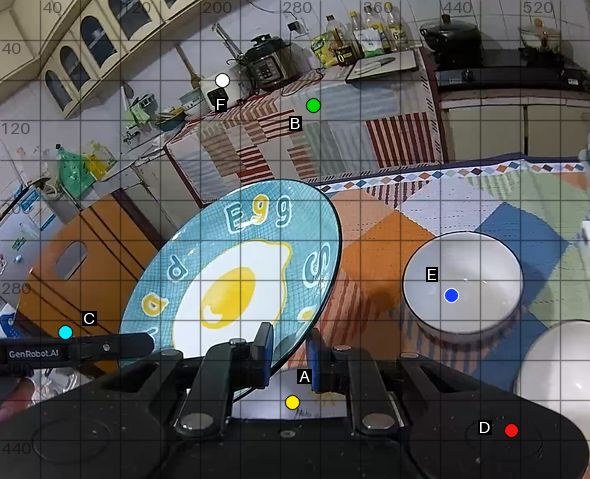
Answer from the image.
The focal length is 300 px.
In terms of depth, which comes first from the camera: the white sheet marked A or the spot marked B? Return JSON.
{"result": "white sheet marked A"}

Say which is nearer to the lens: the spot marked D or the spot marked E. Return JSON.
{"result": "spot marked D"}

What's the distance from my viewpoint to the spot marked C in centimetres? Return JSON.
{"result_cm": 49.7}

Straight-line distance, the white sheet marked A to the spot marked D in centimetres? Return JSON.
{"result_cm": 28.1}

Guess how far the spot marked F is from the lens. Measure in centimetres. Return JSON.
{"result_cm": 136.5}

